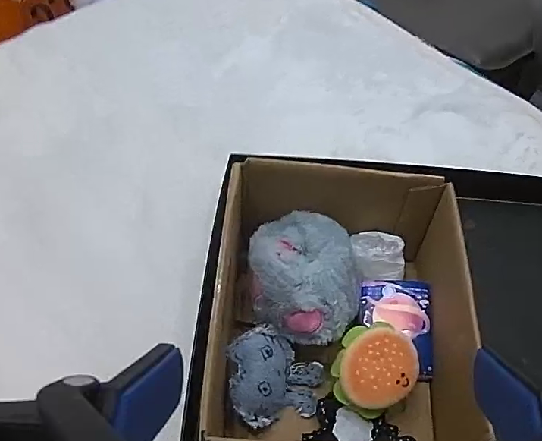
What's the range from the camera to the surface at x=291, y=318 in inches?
14.2

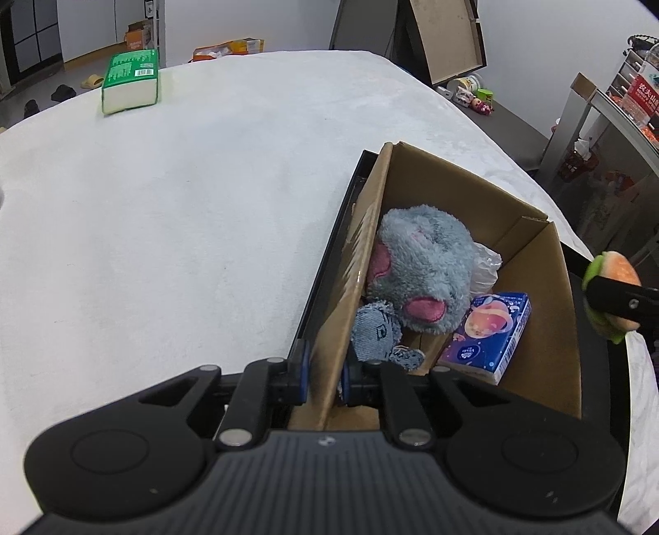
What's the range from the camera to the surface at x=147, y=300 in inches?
8.2

